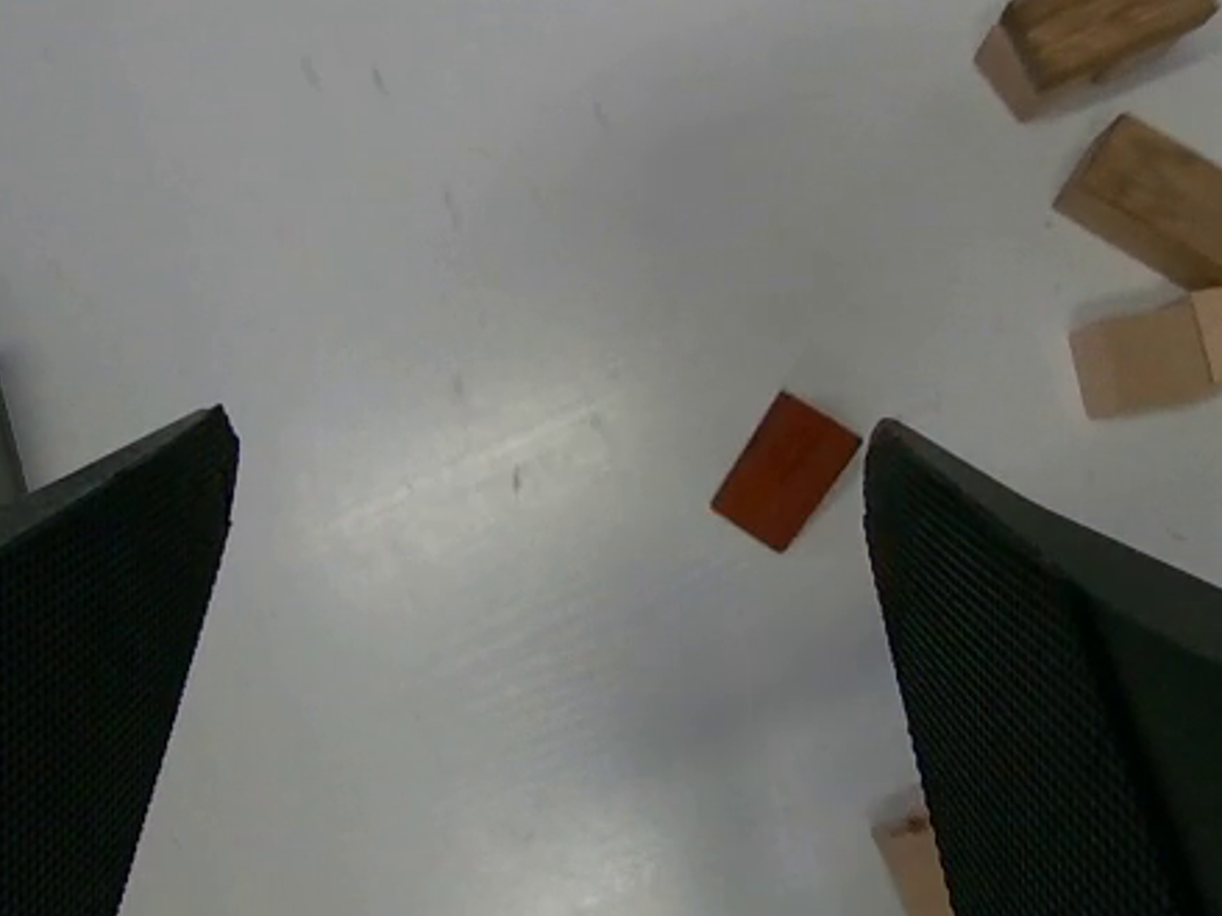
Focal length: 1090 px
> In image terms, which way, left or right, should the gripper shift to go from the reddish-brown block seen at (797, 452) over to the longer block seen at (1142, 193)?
right
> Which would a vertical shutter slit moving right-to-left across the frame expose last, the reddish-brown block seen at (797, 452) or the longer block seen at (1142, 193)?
the reddish-brown block
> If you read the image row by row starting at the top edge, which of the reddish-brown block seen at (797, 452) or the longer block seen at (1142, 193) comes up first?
the longer block
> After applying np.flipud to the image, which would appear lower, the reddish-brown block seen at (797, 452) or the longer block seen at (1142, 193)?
the longer block
